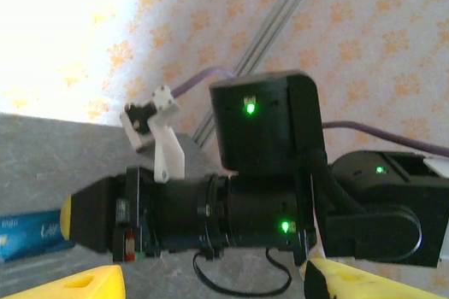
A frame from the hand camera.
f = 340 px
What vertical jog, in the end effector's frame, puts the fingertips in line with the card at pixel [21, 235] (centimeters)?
Move the gripper 11.1 centimeters down.
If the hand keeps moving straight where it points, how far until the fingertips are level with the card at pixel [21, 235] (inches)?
Estimated 5.9 inches.
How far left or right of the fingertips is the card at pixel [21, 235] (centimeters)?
Probably 16.4 centimeters left.
